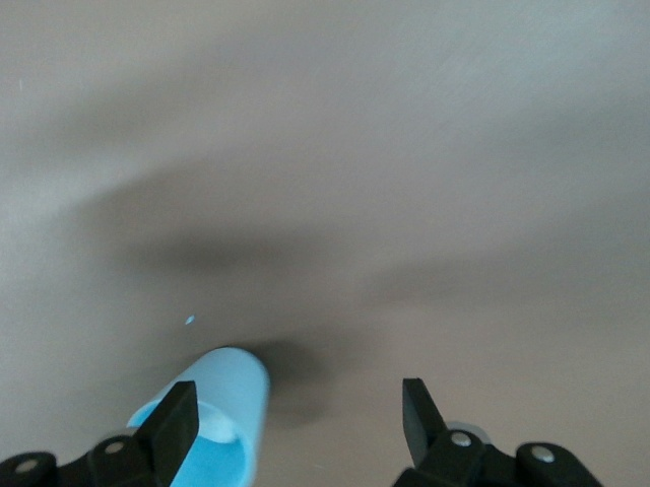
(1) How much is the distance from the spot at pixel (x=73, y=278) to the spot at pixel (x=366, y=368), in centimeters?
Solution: 22.8
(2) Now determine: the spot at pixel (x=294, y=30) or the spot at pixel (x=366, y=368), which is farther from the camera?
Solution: spot at pixel (x=366, y=368)
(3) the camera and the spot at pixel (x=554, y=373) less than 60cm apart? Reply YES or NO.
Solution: YES
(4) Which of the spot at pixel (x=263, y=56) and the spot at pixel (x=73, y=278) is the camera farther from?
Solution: spot at pixel (x=73, y=278)
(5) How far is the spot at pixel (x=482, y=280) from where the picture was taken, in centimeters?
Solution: 26.5
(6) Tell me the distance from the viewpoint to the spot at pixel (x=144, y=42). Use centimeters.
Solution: 25.1
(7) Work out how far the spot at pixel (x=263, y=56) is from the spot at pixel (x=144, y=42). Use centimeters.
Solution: 7.9
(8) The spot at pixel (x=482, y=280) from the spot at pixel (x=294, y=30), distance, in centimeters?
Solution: 20.2
